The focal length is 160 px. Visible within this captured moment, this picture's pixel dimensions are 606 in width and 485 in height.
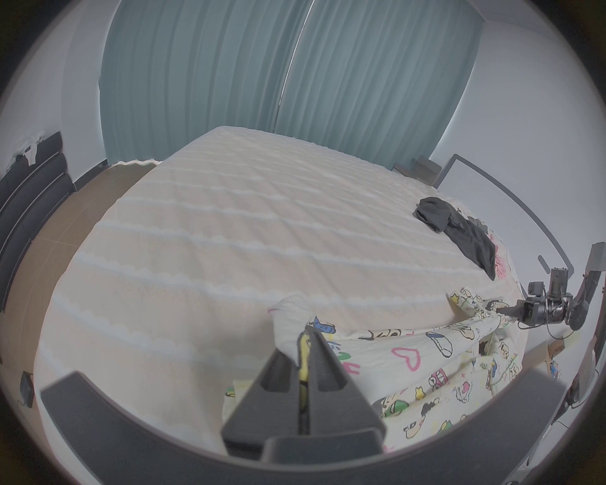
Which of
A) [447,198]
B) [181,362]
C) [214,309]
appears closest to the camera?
[181,362]

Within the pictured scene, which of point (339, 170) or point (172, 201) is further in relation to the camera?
point (339, 170)

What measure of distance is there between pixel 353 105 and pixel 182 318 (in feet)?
5.28

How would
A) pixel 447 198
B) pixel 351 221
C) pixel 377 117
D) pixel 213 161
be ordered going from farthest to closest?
pixel 377 117
pixel 447 198
pixel 213 161
pixel 351 221

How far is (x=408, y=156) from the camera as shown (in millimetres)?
1474

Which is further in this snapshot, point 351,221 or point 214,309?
point 351,221

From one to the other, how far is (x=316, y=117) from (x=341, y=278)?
1.38 meters

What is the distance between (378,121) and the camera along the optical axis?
116.8 centimetres

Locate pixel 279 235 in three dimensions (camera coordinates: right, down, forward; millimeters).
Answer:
(-38, -11, 268)

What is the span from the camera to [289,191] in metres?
0.39

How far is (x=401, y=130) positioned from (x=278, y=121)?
1.17m

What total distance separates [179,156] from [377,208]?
0.66 meters

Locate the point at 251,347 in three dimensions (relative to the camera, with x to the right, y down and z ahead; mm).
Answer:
(-51, 105, 142)

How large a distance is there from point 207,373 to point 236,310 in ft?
0.24

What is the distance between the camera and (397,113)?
3.660ft

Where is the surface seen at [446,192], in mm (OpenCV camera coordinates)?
(1433, -499, 1258)

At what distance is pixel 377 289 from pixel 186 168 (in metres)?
0.52

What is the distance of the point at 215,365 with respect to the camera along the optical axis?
11.9 cm

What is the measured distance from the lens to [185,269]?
0.583 feet

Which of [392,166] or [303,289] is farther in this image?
[392,166]

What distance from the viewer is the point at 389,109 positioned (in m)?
1.09

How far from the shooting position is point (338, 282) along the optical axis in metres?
0.23

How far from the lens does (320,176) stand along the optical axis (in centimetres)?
53.2
